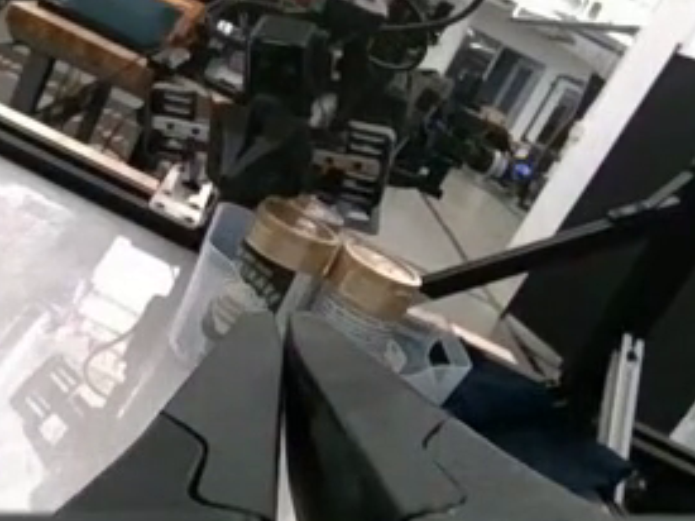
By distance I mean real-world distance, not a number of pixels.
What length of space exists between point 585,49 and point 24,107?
3925 mm

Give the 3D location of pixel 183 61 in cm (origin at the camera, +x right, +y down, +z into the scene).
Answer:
(-38.1, -45.9, 184.3)

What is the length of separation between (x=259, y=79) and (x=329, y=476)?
1.749 ft

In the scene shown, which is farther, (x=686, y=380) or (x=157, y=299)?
(x=686, y=380)

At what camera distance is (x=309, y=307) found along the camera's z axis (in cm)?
54.9

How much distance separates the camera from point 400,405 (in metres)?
0.079

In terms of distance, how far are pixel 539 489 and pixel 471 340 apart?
2.771 feet

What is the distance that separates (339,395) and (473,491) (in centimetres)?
2.0

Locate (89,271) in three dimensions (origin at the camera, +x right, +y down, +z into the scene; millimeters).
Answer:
(-194, 9, 595)

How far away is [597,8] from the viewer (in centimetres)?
499.6

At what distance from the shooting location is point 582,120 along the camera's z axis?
4898 millimetres

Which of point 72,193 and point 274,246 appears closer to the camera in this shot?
point 274,246

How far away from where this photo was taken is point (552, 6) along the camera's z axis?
5024 mm

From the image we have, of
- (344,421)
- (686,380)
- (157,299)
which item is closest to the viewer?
(344,421)

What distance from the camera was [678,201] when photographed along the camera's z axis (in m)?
0.776

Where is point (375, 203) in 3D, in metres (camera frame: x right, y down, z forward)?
(0.018, -0.041, 0.600)

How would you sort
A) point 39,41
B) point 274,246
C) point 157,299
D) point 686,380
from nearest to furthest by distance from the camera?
point 274,246 → point 157,299 → point 39,41 → point 686,380

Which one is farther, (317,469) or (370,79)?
(370,79)

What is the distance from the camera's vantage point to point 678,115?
154.47 inches

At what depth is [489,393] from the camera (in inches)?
27.88

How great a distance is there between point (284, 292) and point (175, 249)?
0.750 feet

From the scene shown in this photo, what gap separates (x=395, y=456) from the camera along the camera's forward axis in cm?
7.0

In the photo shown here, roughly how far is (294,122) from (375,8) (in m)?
0.123
